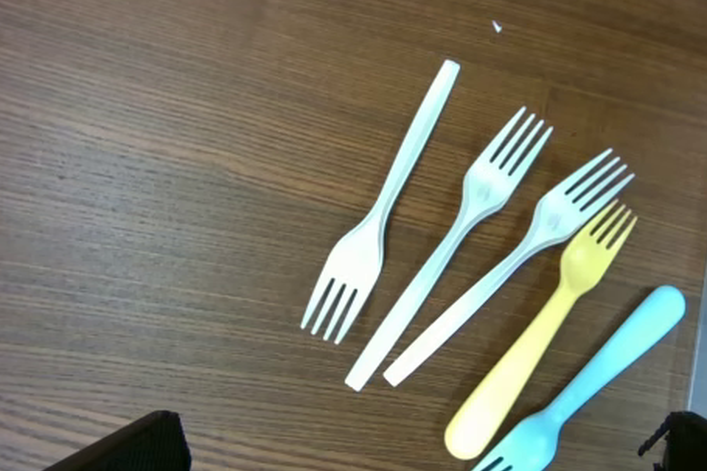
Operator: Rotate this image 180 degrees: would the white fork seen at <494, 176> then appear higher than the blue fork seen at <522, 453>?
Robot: no
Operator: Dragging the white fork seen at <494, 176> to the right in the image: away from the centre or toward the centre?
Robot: away from the centre
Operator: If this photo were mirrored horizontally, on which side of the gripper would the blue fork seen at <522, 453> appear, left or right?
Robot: left
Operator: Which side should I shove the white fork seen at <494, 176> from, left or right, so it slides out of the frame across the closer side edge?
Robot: left
